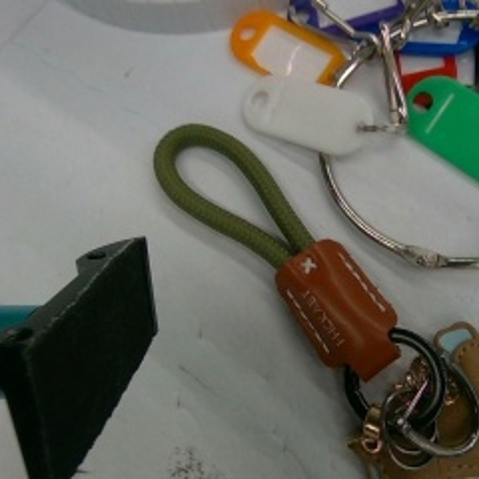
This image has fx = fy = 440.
Prompt: What's the biggest dimension of the brown leather tag near (344, 314)?
1: 34.4 cm 2: 16.6 cm 3: 8.0 cm 4: 3.8 cm
Response: 4: 3.8 cm

Prompt: gripper aperture needed for the brown leather tag near (344, 314)?
1: 2.3 cm 2: 1.2 cm
Response: 1: 2.3 cm

Prompt: Report the depth value at the brown leather tag near (344, 314).
1: 22.2 cm 2: 12.0 cm
Response: 2: 12.0 cm

